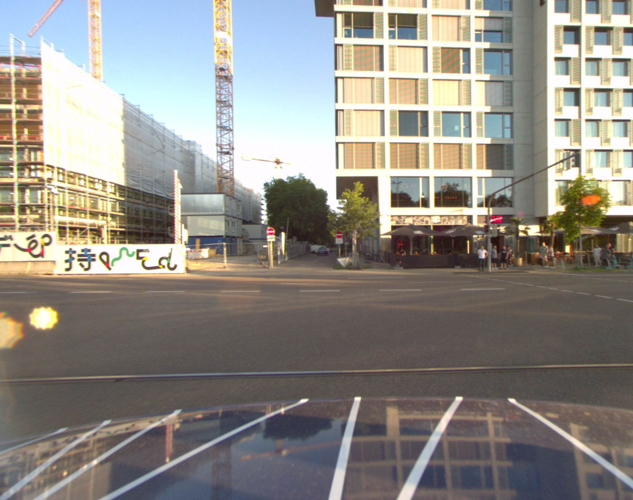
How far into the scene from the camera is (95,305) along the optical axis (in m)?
10.4

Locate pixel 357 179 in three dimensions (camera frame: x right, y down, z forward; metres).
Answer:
(4.18, -6.87, 28.81)

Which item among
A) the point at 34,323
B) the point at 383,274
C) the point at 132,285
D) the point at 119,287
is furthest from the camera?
the point at 383,274

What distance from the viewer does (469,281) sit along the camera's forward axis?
45.9 feet

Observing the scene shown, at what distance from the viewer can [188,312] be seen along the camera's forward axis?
8747 mm

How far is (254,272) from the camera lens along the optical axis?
23.2 metres

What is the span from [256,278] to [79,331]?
11766 millimetres

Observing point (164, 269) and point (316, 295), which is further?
point (164, 269)

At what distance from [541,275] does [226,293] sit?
57.7 feet

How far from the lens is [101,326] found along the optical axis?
7442 mm

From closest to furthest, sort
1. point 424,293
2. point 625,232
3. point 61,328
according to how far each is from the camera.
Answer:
point 61,328 → point 424,293 → point 625,232

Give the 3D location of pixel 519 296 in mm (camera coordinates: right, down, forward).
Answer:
(6794, 1556, 9139)

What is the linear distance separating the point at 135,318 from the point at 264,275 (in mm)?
13007

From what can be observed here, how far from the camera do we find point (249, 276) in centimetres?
2069

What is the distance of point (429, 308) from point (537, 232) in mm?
26017

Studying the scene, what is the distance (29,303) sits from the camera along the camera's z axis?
11385mm

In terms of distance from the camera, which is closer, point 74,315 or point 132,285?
point 74,315

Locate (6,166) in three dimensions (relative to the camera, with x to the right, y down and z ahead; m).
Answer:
(-30.56, -8.38, 34.86)

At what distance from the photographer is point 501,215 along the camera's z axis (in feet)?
87.9

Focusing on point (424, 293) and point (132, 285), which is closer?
point (424, 293)

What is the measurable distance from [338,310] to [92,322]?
5858 millimetres

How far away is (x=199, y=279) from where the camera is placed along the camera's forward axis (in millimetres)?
19394

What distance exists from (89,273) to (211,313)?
19.4 meters
